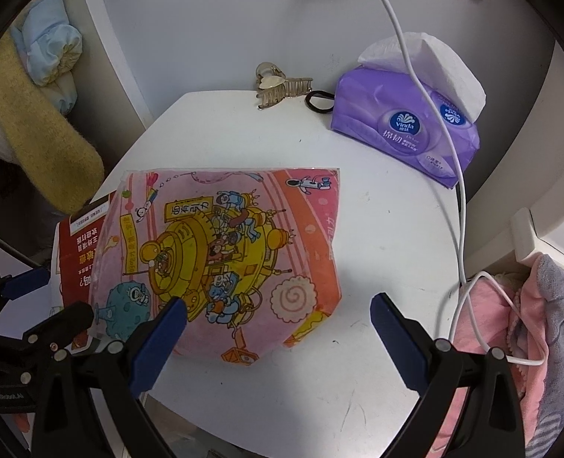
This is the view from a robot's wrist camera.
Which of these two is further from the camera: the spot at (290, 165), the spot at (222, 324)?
spot at (290, 165)
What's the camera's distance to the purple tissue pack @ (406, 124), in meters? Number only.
0.156
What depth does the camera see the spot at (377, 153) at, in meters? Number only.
0.198
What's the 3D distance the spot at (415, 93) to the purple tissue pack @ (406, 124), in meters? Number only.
0.029
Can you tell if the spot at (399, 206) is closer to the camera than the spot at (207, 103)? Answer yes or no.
yes
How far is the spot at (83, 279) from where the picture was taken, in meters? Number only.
0.149
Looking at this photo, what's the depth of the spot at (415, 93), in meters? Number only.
0.140
